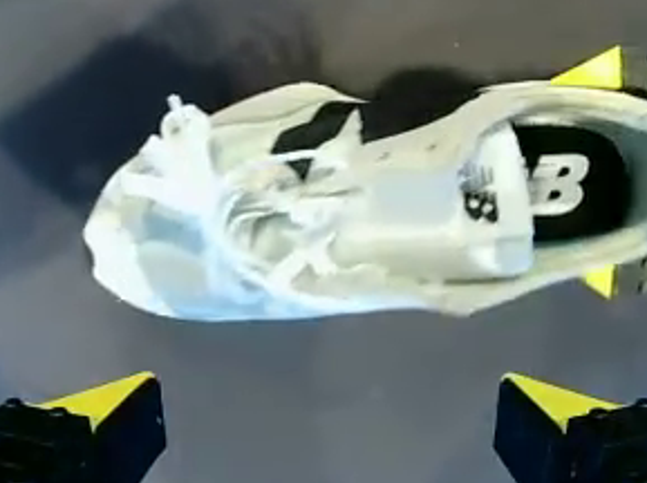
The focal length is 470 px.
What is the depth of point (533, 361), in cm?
25.8
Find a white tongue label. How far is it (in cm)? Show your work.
Position in the image: (428, 224)
Endpoints: (348, 217), (529, 199)
Size in the image = √((529 − 348)² + (217 − 199)²) = 182 px
Physical size ≈ 6.1 cm
Distance from the camera = focal length × physical size ÷ size in the image = 470 × 6.1 ÷ 182 = 15.8 cm
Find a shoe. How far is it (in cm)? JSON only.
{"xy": [303, 202], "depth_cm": 16.7}
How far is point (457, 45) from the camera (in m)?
0.237
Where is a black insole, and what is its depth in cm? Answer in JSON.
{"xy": [601, 213], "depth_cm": 19.9}
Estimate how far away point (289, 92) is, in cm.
23.8
